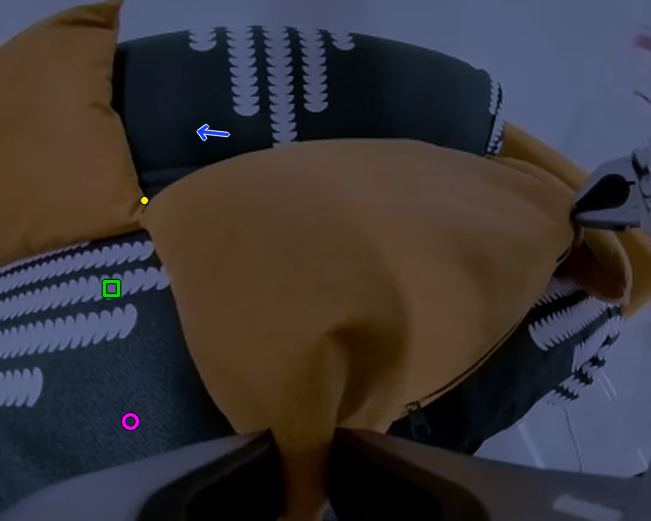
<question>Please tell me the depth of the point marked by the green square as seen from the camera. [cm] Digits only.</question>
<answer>26.7</answer>
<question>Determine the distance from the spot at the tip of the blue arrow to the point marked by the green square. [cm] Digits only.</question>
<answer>32.4</answer>
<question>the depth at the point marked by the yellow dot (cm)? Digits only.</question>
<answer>35.2</answer>
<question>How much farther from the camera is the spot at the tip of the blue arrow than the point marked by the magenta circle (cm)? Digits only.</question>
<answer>27.1</answer>
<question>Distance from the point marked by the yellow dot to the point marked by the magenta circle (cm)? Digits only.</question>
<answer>32.1</answer>
